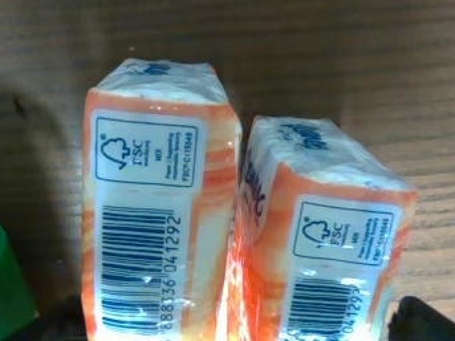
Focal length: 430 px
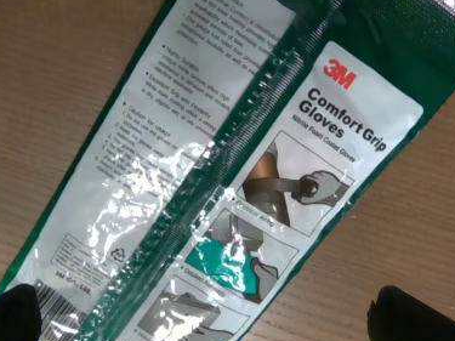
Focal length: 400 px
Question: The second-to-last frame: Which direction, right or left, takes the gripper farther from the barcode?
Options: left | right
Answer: left

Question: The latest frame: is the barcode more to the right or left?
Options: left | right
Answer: left

